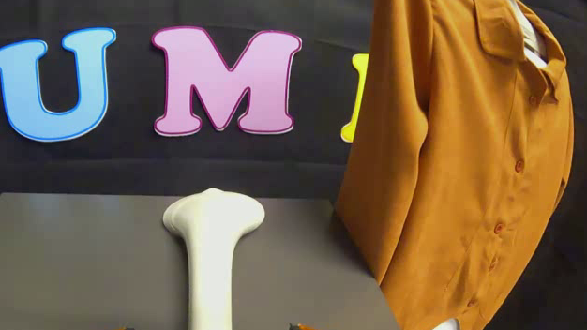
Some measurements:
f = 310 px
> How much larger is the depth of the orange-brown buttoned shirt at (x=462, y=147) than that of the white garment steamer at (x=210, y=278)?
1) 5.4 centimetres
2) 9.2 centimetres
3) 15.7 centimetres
1) 5.4 centimetres
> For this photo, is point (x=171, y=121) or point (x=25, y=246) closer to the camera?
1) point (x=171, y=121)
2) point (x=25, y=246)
2) point (x=25, y=246)
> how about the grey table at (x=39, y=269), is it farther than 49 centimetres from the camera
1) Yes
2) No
2) No
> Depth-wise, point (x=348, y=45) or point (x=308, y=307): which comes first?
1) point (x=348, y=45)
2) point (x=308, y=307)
2) point (x=308, y=307)
